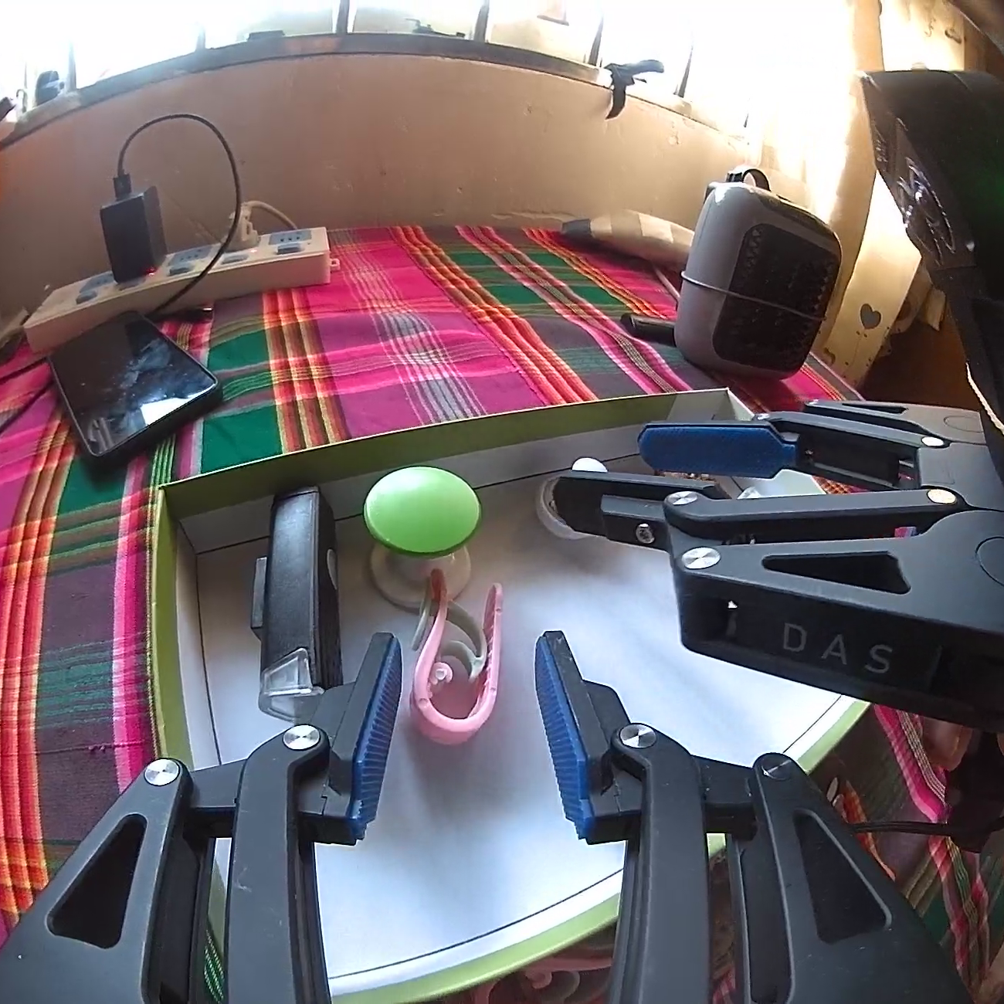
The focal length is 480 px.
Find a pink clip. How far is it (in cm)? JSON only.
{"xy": [435, 684], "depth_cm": 11.6}
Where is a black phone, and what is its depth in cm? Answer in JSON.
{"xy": [126, 384], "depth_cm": 19.7}
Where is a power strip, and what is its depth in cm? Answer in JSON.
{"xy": [289, 259], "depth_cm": 27.8}
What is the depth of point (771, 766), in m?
0.06
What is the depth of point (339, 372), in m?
0.23
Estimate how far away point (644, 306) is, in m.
0.34
